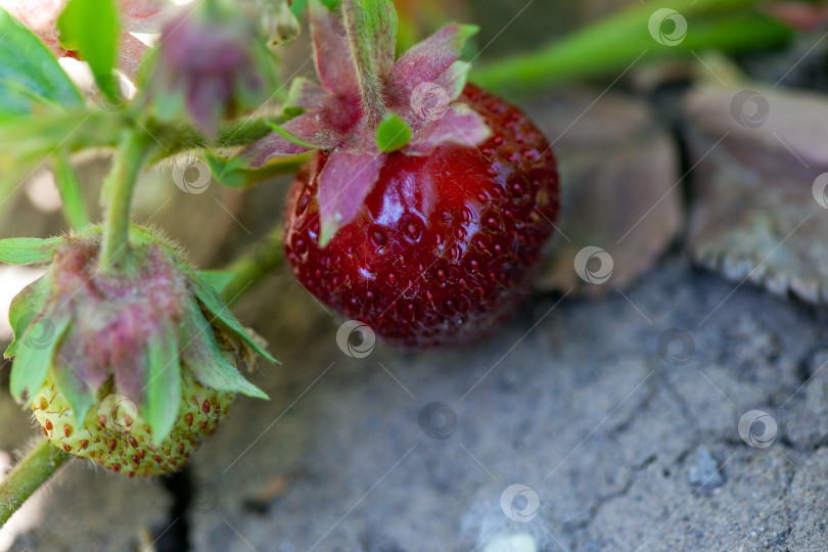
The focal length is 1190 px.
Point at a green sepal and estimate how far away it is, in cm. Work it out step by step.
Location: (162, 382)
Opposite edges: (158, 443), (165, 321)
Apparent size = sqrt((165 - 158)**2 + (443 - 321)**2) = 122 px
Real size ~ 1.1 cm
Depth = focal length * real size / apparent size = 1190 * 1.1 / 122 = 10.7 cm
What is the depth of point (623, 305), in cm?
14.4
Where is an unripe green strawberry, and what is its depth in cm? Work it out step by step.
Location: (130, 429)
Opposite edges: (42, 427), (218, 423)
Apparent size = sqrt((218 - 42)**2 + (427 - 423)**2) = 176 px
Real size ~ 1.7 cm
Depth = focal length * real size / apparent size = 1190 * 1.7 / 176 = 11.5 cm
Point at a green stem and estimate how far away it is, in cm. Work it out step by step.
Location: (122, 199)
Opposite edges: (109, 270), (133, 130)
Apparent size = sqrt((133 - 109)**2 + (270 - 130)**2) = 142 px
Real size ~ 1.2 cm
Depth = focal length * real size / apparent size = 1190 * 1.2 / 142 = 10.1 cm
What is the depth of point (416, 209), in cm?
11.5
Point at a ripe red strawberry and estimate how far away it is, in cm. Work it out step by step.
Location: (433, 234)
Opposite edges: (317, 295), (554, 169)
Apparent size = sqrt((554 - 317)**2 + (295 - 169)**2) = 268 px
Real size ~ 2.7 cm
Depth = focal length * real size / apparent size = 1190 * 2.7 / 268 = 12.0 cm
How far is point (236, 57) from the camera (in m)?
0.094
